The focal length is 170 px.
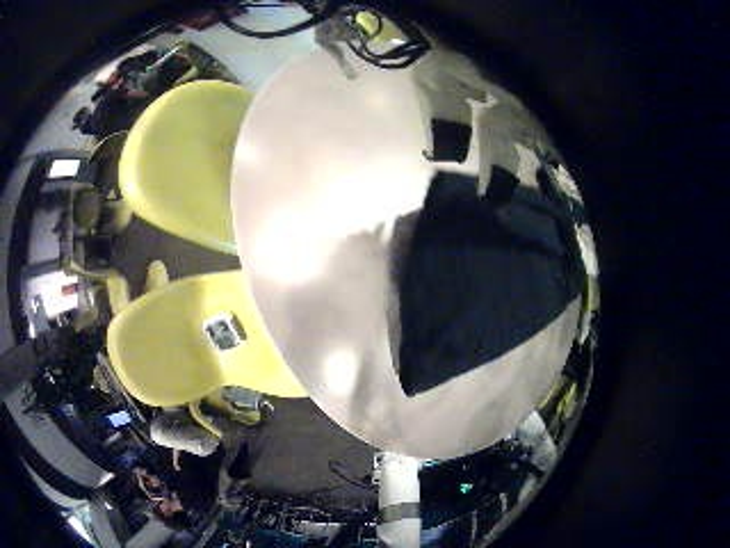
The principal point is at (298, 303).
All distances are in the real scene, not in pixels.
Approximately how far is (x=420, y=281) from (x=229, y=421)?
172.2 centimetres

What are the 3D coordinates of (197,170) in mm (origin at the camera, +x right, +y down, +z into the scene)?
(-203, -272, 257)

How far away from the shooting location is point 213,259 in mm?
1208

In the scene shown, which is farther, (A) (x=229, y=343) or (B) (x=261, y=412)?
(B) (x=261, y=412)

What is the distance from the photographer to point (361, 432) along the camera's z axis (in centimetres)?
21.6

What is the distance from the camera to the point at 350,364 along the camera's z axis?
0.20 m

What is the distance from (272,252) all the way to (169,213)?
23.1cm

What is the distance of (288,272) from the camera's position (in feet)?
0.63

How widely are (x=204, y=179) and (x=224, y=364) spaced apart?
2.247 ft

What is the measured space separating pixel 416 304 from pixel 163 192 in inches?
16.40

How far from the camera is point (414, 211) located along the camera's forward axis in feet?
0.45

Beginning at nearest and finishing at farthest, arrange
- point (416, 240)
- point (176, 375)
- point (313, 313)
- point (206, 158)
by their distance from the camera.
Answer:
point (416, 240), point (313, 313), point (206, 158), point (176, 375)

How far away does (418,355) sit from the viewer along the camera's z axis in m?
0.14

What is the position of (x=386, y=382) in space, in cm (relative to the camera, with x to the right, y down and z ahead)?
(11.2, 9.9, 18.8)

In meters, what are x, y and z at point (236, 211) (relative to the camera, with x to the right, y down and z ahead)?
(-0.077, -0.117, 0.193)

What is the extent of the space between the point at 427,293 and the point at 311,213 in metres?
0.14

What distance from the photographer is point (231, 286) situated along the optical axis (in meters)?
0.61

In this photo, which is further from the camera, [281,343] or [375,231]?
[281,343]

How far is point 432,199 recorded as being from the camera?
4.58 inches

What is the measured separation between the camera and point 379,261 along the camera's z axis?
0.528ft

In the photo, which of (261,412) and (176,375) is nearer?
(176,375)

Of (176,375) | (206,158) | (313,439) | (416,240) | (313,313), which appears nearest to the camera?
(416,240)

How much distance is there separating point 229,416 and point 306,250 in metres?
1.62
